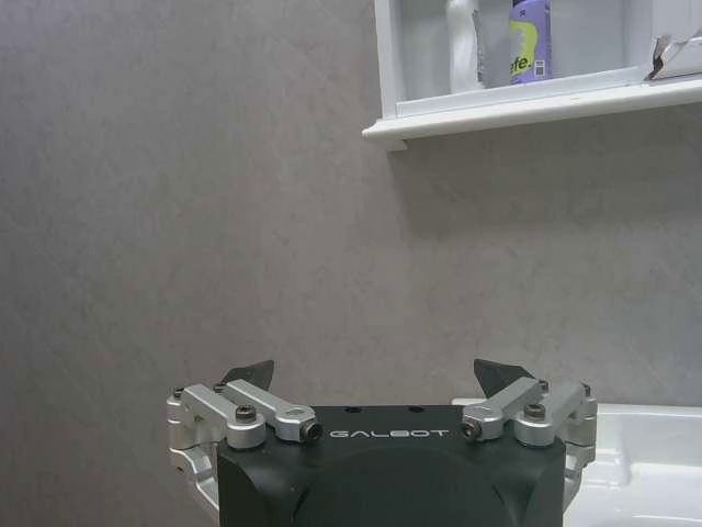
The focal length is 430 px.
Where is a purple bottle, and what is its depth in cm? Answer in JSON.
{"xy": [530, 17], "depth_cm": 47.4}
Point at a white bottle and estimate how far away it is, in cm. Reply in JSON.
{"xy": [464, 65], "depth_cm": 50.3}
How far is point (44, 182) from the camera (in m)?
0.82
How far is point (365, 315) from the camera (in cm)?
66.0
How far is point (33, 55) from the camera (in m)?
0.78
